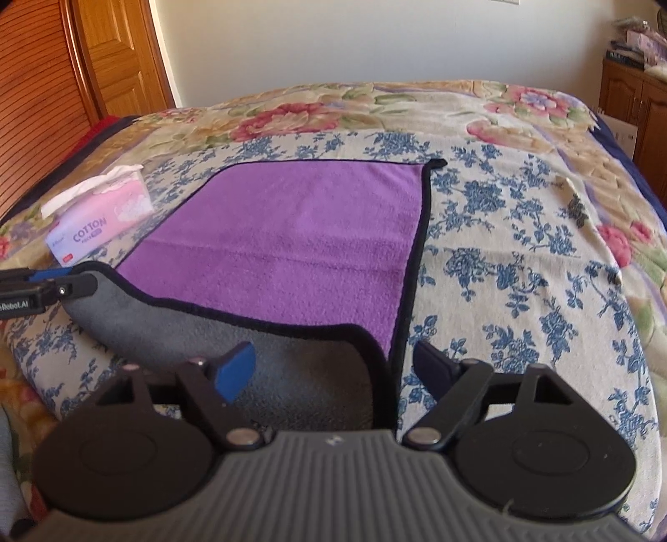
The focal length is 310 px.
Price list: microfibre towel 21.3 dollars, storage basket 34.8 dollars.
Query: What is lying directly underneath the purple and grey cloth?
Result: A white sheet with a blue floral pattern is underneath it.
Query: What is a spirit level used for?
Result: A spirit level is used to check whether a surface is perfectly horizontal or vertical.
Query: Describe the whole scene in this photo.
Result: A purple cloth with a grey underside and black edging lies partly folded on a bed covered with floral fabrics. A pink and white pack marked COTTON sits to the left, and black gripper parts reach in from the left edge and the bottom. Behind the bed are a plain pale wall, a wooden door and a wooden cabinet.
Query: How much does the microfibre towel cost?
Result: The microfibre towel costs 21.3 dollars.
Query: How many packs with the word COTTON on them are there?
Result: There is one pack with the word COTTON on it.
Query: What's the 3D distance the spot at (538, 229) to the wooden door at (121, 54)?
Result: ~201.6 cm
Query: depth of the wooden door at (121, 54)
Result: ~108.3 cm
